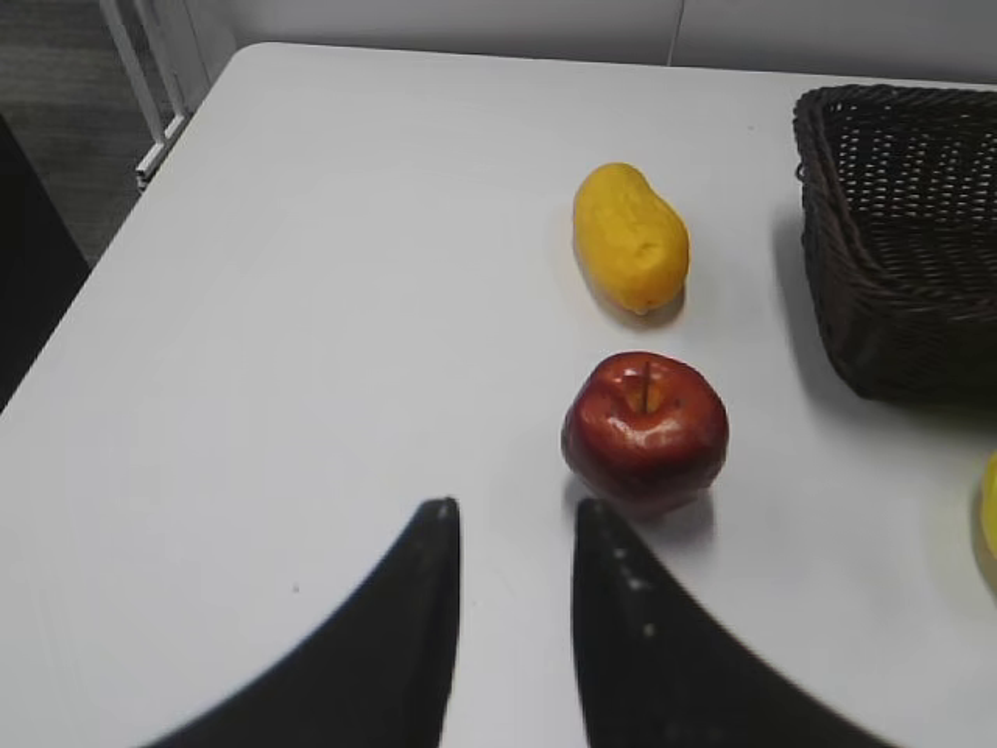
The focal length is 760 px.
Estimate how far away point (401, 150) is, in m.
0.550
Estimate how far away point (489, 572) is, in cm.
34.7
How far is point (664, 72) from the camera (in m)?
0.621
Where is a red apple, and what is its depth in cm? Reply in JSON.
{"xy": [645, 432], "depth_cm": 32.0}
